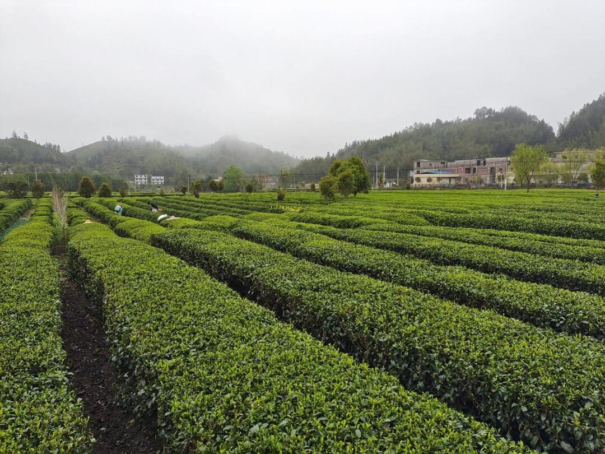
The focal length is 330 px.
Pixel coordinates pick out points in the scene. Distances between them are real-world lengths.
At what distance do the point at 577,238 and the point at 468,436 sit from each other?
13.7 m

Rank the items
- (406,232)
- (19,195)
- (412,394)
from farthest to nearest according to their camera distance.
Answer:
1. (19,195)
2. (406,232)
3. (412,394)

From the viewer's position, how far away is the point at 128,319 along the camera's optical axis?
4.64m

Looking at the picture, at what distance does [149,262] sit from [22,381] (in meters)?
4.28

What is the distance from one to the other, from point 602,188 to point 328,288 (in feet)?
199

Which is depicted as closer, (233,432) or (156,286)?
(233,432)

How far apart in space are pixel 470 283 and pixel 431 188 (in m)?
65.4

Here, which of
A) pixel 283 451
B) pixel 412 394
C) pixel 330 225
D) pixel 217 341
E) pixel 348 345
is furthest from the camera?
pixel 330 225

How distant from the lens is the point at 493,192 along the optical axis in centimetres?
4434

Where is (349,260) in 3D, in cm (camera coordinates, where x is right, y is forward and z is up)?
(114, 803, -82)

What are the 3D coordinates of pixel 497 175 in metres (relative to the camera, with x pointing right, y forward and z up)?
(46.26, 79.00, 12.18)

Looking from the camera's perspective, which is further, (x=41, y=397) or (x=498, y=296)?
(x=498, y=296)

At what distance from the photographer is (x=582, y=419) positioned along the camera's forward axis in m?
2.92

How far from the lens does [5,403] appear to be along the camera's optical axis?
9.82 feet

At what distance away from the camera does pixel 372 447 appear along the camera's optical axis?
2.46 metres

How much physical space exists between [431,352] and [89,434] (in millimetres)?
3738

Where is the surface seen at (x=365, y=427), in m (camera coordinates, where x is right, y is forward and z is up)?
(0.50, 2.64, -1.60)

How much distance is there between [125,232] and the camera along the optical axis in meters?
16.0

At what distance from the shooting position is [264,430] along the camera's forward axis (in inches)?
102

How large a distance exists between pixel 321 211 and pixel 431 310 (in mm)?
17118

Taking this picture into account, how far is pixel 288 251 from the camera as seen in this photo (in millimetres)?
10242

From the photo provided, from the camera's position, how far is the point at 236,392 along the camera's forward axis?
3072 millimetres

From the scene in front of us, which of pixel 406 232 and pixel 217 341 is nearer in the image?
pixel 217 341
